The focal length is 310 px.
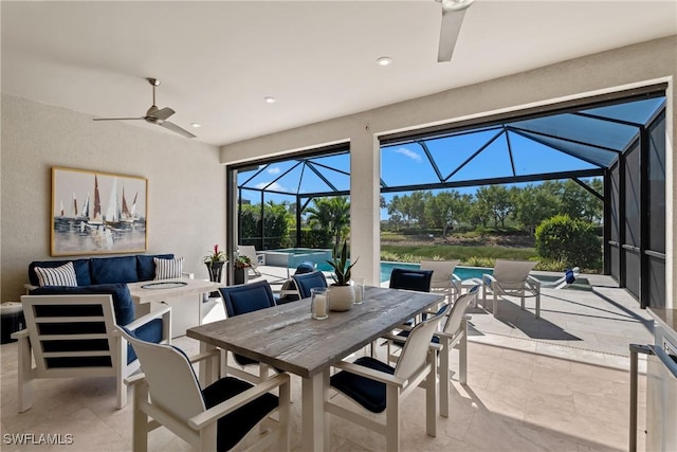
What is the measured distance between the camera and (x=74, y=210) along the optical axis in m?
4.13

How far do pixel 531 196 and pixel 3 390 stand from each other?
5.86 m

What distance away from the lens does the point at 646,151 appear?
10.0ft

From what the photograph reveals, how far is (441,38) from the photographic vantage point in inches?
76.4

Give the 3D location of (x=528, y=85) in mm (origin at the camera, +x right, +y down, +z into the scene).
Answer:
(1881, -1394, 3059)

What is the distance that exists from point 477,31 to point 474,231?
301 centimetres

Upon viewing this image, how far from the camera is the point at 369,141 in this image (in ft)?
13.3

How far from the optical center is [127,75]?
310 cm

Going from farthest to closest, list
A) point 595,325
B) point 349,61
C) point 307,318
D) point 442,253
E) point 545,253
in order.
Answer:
point 442,253 > point 545,253 > point 595,325 > point 349,61 > point 307,318

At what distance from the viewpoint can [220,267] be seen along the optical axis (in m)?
5.38

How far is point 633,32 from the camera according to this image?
2.43m

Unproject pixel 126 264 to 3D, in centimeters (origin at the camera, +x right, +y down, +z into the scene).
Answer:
(-300, 54, 436)

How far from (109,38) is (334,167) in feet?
12.3

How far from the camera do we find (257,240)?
6.35 meters

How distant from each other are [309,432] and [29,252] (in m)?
4.46

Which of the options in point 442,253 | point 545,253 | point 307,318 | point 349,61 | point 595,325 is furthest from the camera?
point 442,253

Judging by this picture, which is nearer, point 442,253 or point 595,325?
point 595,325

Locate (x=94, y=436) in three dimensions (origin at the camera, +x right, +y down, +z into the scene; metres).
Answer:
(-1.48, 1.28, 1.88)

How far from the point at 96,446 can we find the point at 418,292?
2384 mm

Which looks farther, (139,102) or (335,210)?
(335,210)

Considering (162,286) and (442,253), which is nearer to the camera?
(162,286)

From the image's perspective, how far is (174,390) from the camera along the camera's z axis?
119 cm

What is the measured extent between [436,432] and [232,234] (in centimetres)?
501
